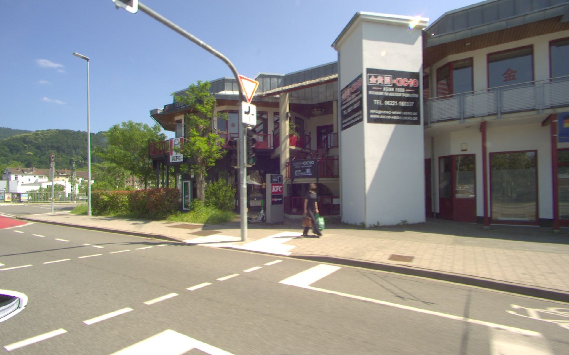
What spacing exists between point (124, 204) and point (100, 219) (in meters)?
2.50

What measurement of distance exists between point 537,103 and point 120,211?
20.1m

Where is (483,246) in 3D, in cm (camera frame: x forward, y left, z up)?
(744, -508, -158)

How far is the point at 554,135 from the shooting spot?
9.74 meters

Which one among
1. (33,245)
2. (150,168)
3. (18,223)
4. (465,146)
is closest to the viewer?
(33,245)

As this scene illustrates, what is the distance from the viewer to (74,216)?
16211mm

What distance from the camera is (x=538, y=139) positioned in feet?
36.6

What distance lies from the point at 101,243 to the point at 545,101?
53.3ft

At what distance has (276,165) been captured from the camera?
20.5 m

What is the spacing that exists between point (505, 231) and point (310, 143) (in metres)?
15.0

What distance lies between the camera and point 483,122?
35.5 feet

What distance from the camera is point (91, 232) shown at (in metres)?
11.2

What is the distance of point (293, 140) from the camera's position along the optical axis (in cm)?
1766

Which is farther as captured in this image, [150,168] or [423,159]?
[150,168]

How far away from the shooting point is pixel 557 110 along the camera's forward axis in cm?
965

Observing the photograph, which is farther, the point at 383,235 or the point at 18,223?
the point at 18,223

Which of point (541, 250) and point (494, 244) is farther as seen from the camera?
point (494, 244)

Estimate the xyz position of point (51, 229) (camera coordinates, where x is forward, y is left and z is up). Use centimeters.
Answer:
(1189, 956, -184)

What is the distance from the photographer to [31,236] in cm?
1005

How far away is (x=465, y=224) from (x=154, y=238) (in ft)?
39.7

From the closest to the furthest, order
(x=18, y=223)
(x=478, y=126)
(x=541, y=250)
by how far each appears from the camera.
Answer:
(x=541, y=250), (x=478, y=126), (x=18, y=223)

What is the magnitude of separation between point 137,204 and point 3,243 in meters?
6.62

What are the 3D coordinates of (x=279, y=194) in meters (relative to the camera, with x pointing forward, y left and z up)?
(12.79, 0.24, -0.50)
